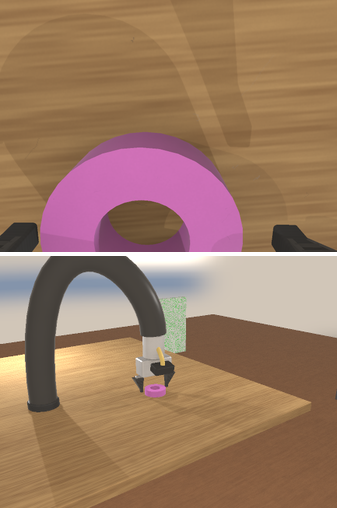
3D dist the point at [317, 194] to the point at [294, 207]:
1 centimeter
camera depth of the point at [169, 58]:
9 centimeters
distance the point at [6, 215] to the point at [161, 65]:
9 centimeters
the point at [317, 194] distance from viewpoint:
10 centimeters
